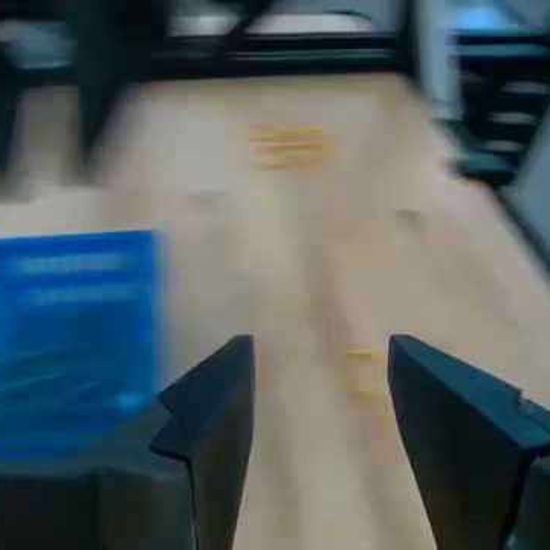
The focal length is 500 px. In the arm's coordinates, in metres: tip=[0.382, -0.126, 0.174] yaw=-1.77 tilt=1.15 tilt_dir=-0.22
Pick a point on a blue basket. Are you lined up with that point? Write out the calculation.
Blue basket: at (43, 344)
Where the gripper would land if it went straight down: below the image
Error right in the image ≈ -0.144 m
Error up in the image ≈ 0.122 m
Image right, in the arm's axes = (cos(yaw), sin(yaw)) = (cos(-1.77), sin(-1.77)) = (-0.198, -0.980)
Image up, in the arm's axes = (-sin(yaw), cos(yaw)) = (0.980, -0.198)
Move = error right * image right + error up * image up = -0.144 * (-0.198, -0.980) + 0.122 * (0.980, -0.198) = (0.148, 0.117) m
New position = tip + move = (0.382, -0.126) + (0.148, 0.117) = (0.530, -0.009) m
Length of the move = sqrt(0.148^2 + 0.117^2) = 0.189 m
Lined up (within 0.02 m)? 0.189 >= 0.02, so no
